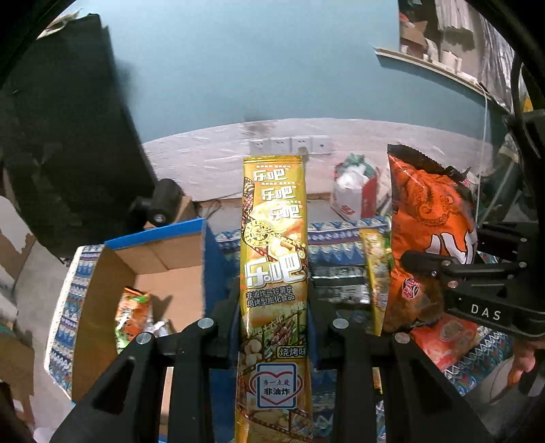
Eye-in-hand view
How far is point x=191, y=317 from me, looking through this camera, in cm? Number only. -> 31.1
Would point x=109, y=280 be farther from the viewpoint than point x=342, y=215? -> No.
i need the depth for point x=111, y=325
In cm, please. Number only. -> 26.1
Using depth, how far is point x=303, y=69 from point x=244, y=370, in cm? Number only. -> 81.3
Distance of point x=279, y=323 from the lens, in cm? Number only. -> 8.9
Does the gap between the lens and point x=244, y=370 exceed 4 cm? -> Yes.
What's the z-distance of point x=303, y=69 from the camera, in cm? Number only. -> 57.3
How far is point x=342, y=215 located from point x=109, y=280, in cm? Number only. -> 87.3
